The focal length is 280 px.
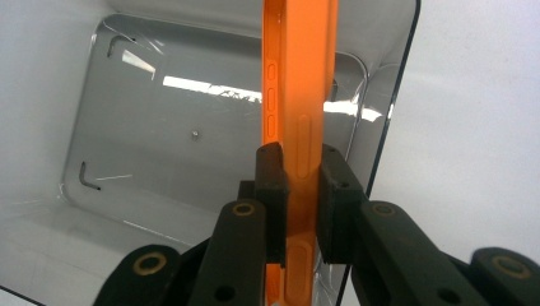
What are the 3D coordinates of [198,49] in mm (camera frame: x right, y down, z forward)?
(-55, -80, 213)

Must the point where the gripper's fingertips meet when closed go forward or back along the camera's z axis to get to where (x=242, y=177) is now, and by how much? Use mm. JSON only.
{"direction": "forward", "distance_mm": 94}

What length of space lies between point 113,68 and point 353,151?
0.663 feet

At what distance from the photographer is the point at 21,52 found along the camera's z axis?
247 mm

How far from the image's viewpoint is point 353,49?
191 millimetres

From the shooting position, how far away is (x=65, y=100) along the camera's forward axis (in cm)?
23.8

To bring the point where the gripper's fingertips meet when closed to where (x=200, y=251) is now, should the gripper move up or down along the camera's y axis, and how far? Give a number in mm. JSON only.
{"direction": "down", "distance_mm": 17}

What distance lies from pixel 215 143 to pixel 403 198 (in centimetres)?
13.8

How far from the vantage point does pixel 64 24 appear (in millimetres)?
239

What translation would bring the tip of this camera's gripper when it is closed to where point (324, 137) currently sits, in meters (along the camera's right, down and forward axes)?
(0.029, -0.017, 0.082)

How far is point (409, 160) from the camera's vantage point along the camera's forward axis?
7.26 inches

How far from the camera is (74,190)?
0.234m

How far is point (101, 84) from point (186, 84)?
3.06 inches

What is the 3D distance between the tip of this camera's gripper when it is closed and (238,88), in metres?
0.113

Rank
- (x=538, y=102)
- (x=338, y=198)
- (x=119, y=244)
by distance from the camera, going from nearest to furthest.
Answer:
(x=338, y=198)
(x=538, y=102)
(x=119, y=244)

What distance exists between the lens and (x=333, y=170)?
3.25 inches

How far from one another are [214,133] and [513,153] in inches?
7.86

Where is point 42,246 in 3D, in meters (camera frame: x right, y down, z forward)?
(-0.200, 0.083, 0.242)

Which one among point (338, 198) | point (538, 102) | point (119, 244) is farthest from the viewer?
point (119, 244)

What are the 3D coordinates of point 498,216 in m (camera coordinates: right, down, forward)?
(0.146, 0.040, 0.174)

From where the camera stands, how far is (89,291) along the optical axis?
0.233 meters

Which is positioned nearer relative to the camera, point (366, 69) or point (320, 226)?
point (320, 226)

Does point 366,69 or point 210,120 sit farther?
point 210,120

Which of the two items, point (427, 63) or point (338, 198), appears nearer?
point (338, 198)

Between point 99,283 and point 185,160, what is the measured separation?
13.1 cm

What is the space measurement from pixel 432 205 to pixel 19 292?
348 mm

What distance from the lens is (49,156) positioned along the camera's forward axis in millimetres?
241
